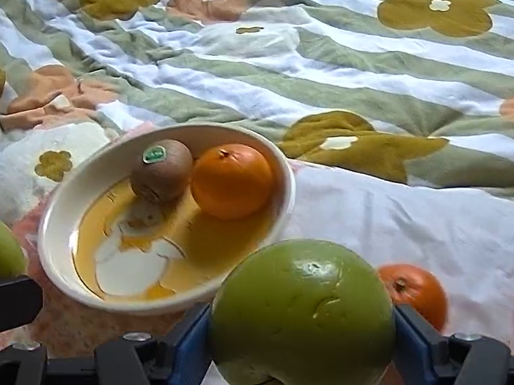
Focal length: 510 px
Q: Would turning the camera left swing it away from or toward the bowl near 101,178?
A: toward
Q: Rebuilding this photo as paper cutout layers, should the orange near 233,181 be placed behind the green fruit near 301,328?
A: yes
Q: Suppose the image is rotated 180 degrees. Which of the green fruit near 301,328 or the orange near 233,181 would end up nearer the top edge?
A: the green fruit
Q: If the orange near 233,181 gets picked up only if it is not closer to the camera than the green fruit near 301,328, does the orange near 233,181 get picked up?
A: yes
